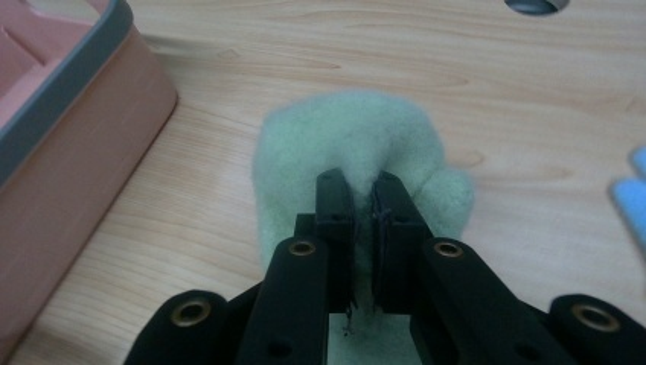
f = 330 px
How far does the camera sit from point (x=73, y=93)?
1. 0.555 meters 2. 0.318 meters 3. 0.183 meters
3
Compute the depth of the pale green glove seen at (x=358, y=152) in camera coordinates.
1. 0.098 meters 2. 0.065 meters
1
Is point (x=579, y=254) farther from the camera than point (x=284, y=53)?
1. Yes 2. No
2
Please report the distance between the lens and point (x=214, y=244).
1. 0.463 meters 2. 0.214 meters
2
